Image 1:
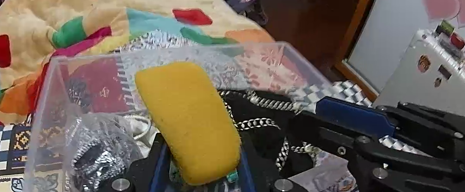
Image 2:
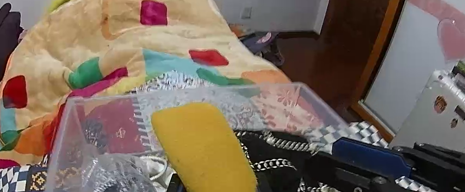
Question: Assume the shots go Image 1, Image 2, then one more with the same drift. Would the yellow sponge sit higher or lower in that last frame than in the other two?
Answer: lower

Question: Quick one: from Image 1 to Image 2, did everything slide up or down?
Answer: down

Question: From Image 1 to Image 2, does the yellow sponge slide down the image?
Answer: yes

